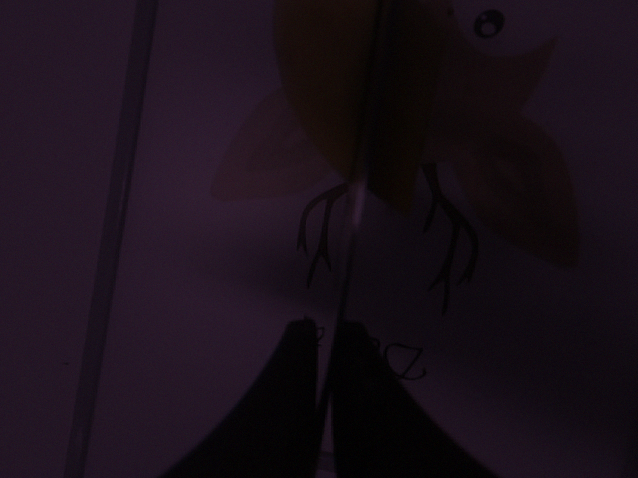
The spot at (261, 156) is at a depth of 20.3 cm.
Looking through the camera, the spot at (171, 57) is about 19.7 cm away.
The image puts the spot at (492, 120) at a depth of 19.7 cm.
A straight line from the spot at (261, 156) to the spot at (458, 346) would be 10.4 cm long.
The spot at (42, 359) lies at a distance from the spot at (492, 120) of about 19.6 cm.
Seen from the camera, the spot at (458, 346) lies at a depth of 21.5 cm.
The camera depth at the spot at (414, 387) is 21.9 cm.
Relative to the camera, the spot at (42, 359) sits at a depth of 22.6 cm.
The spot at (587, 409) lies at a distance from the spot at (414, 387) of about 6.6 cm.
